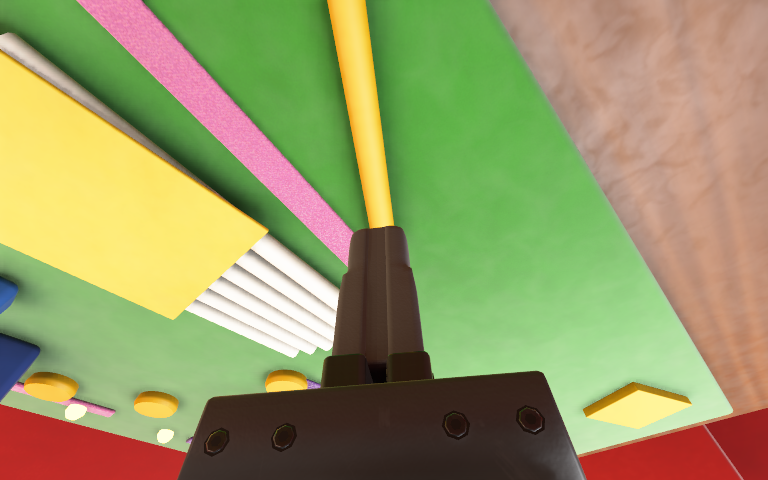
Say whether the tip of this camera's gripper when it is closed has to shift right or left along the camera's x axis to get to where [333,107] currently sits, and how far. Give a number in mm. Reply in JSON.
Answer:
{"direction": "left", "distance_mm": 45}

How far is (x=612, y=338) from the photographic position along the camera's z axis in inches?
21.87

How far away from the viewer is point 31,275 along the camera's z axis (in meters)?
0.437

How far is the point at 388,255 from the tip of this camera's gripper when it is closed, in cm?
2.0

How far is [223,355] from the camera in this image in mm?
565

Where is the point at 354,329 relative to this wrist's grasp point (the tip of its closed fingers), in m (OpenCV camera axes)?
(-0.006, 0.023, -0.040)

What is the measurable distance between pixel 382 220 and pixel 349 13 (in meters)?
0.185

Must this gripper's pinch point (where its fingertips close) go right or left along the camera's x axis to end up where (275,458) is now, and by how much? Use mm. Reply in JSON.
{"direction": "left", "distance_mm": 18}

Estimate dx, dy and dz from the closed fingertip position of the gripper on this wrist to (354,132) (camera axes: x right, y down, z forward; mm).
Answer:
(-25, -97, 171)

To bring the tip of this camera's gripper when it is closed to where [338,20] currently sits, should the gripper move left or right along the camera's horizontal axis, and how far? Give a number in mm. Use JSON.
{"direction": "left", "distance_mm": 31}

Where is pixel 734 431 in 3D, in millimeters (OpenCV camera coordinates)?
(1640, 896, 1575)

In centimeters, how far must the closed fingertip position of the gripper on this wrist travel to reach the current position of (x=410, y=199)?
24.9

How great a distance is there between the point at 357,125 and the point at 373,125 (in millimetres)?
14

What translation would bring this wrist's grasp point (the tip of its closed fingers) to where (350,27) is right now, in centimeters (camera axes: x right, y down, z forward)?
(-2.3, -15.6, 11.4)

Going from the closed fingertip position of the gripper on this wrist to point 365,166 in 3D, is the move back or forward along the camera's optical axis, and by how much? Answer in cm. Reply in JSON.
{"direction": "forward", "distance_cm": 18.8}

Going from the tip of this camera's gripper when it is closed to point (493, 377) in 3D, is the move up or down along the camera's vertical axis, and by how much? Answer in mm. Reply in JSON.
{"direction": "down", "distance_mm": 25}

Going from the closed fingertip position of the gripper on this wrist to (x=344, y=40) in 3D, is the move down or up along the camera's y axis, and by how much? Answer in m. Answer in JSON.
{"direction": "up", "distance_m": 0.150}

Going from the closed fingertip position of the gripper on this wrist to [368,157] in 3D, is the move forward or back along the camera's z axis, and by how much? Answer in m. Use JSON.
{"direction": "forward", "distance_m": 0.180}

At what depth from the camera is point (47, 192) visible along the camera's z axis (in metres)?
0.324
